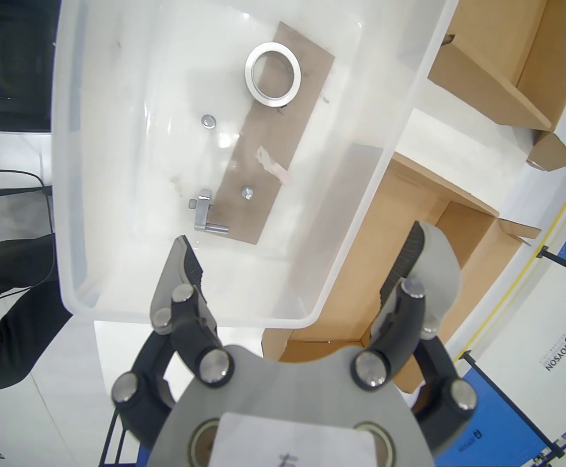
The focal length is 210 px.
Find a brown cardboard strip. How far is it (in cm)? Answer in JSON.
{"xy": [277, 130], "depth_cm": 21.3}
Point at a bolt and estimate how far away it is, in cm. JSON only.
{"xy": [209, 122], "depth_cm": 19.1}
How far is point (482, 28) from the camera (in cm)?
22.0
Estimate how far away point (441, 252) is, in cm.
8.8
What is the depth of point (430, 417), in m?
0.06
